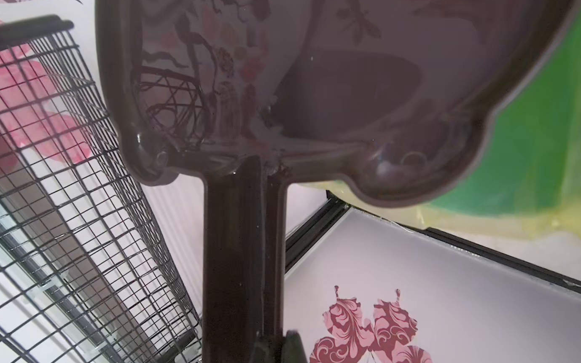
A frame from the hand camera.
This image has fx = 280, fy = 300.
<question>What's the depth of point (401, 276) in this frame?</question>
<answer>17.7in</answer>
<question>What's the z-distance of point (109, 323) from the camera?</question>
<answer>11.1in</answer>
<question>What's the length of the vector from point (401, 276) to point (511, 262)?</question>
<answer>5.7in</answer>
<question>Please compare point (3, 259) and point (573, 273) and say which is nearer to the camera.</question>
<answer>point (3, 259)</answer>
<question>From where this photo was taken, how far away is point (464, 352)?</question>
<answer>14.0in</answer>
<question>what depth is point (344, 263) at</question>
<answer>19.0in</answer>
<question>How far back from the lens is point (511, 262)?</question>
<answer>16.2in</answer>
